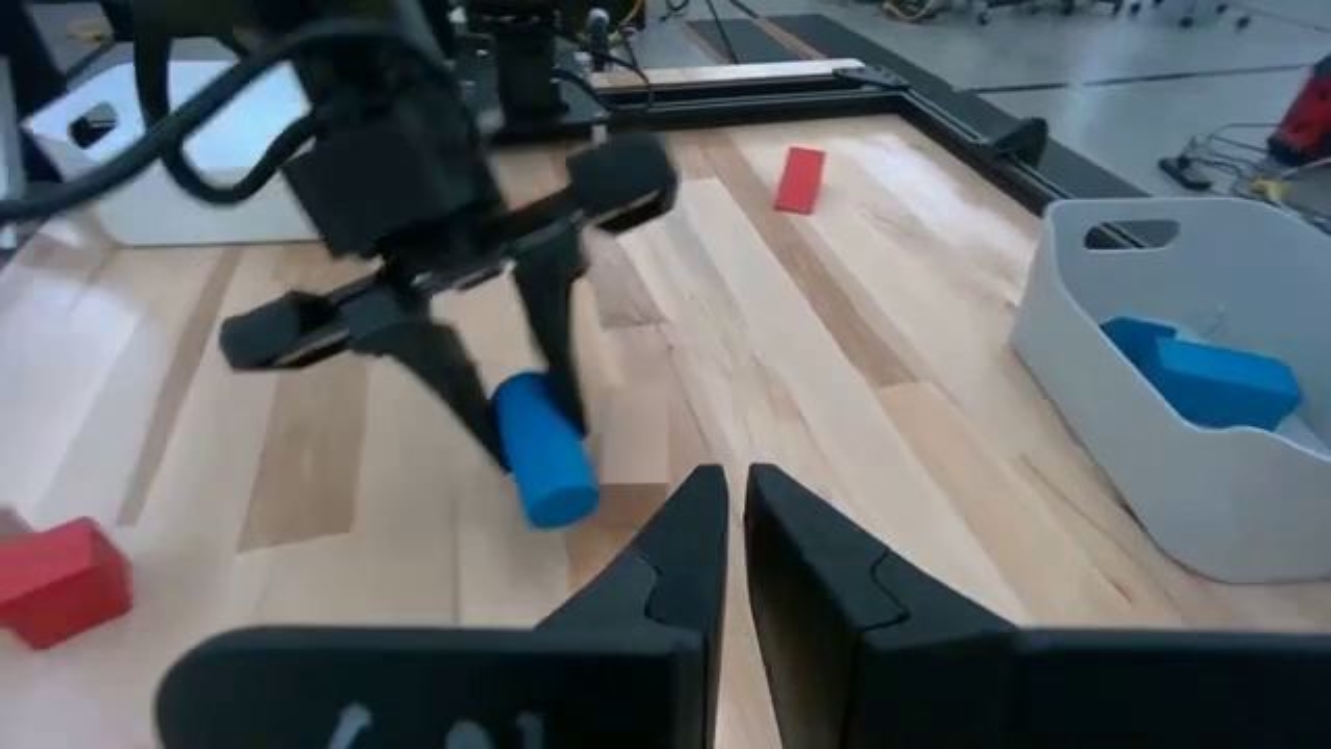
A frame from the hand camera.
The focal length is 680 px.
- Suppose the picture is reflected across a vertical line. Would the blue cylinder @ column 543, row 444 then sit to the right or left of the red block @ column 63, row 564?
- left
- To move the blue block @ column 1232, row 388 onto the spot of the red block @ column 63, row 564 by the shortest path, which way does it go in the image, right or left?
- left
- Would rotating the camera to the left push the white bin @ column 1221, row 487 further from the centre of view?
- yes
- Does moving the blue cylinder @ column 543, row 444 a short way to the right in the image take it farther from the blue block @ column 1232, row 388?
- no
